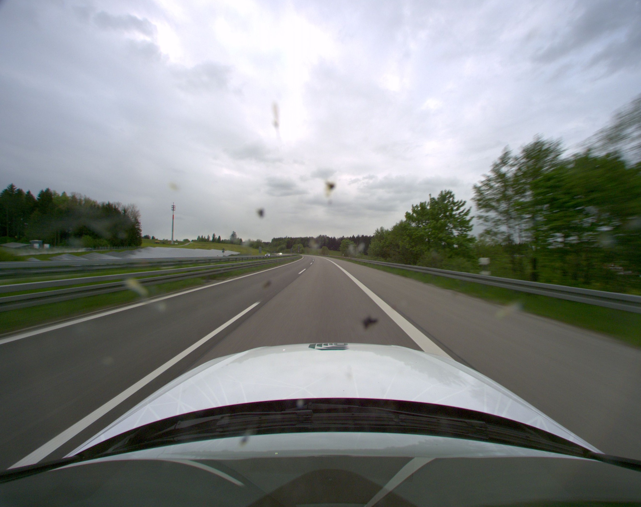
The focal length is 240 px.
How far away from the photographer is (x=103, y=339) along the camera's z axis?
451cm

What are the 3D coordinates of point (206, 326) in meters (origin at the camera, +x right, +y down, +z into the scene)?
(-2.58, 1.59, 5.20)

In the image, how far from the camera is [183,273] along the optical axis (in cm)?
1170

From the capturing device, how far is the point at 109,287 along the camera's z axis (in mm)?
7686

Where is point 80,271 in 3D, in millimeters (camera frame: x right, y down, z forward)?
(-9403, 756, 9227)

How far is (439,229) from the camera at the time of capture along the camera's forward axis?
28.9 m

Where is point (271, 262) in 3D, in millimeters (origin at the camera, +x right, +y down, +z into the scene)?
(-6956, 1339, 30964)

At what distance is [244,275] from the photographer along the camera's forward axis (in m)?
18.6

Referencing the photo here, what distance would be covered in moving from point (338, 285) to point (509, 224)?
18.9 m

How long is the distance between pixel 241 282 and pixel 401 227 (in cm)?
2731

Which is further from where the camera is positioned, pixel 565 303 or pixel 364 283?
pixel 364 283

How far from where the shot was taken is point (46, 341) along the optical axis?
4.41 m

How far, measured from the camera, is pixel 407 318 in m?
5.52

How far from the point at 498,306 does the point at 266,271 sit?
60.9 ft

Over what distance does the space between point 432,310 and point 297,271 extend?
16488 mm

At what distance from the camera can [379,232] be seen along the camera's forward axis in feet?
176

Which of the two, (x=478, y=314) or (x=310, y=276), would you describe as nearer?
(x=478, y=314)

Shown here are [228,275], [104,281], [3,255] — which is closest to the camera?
[104,281]

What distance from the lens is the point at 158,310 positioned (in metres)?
6.83

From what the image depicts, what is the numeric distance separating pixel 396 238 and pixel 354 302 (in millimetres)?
31282

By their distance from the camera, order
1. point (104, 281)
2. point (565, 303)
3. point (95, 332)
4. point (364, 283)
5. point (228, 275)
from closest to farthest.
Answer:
point (95, 332) < point (565, 303) < point (104, 281) < point (364, 283) < point (228, 275)

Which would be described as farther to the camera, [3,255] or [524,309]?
[3,255]

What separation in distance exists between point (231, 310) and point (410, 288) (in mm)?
7371
